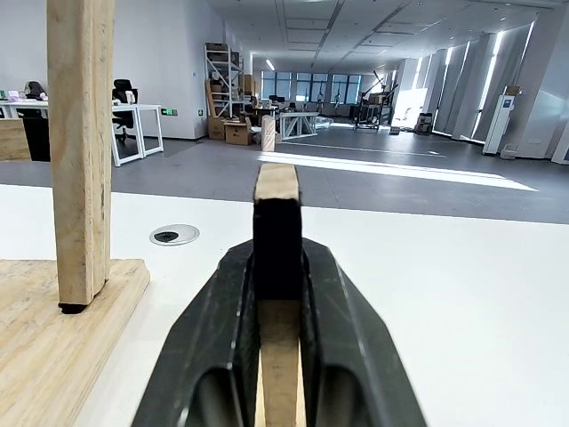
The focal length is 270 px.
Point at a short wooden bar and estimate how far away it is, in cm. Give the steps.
Pixel: (276, 191)
Edge pixels: (256, 295), (301, 295)
Span in the image = 301 - 256 = 45 px
Real span ≈ 1.2 cm
Depth = focal length * real span / span in the image = 270 * 1.2 / 45 = 7.2 cm
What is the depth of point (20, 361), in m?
0.140
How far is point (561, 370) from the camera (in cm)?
17.3
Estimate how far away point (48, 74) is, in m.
0.131
